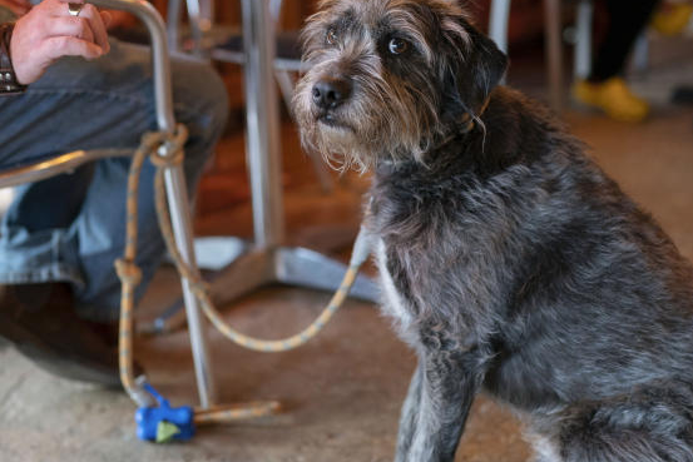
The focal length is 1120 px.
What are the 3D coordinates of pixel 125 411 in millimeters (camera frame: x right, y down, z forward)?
(-497, 407, 2522)

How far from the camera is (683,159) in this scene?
4427 mm

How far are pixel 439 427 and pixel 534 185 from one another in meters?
0.43

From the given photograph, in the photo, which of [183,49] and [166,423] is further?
[183,49]

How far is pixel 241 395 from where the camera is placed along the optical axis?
2.61 metres

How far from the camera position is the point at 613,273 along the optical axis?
6.04 feet

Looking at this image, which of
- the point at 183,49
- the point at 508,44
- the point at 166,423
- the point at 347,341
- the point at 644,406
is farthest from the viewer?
the point at 508,44

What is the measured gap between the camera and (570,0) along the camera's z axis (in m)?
6.79

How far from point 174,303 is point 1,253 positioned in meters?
0.66

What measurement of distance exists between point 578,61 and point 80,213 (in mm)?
3710

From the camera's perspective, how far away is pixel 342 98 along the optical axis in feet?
5.82

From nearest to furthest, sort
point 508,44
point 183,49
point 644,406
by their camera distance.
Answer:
point 644,406 → point 183,49 → point 508,44

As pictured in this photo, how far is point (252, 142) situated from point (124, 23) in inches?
33.1

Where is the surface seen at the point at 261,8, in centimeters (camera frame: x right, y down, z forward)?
(-23, -59, 295)

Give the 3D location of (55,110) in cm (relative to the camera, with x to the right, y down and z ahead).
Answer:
(-58, -24, 221)

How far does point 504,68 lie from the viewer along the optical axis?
1.75 metres

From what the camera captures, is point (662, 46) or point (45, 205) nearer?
point (45, 205)

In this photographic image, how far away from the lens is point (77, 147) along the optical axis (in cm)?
226

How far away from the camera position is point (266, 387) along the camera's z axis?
8.66 ft

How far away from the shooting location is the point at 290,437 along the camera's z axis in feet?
7.84

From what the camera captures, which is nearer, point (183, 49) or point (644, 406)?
point (644, 406)

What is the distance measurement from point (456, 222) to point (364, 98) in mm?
264

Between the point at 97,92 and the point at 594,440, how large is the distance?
117 centimetres
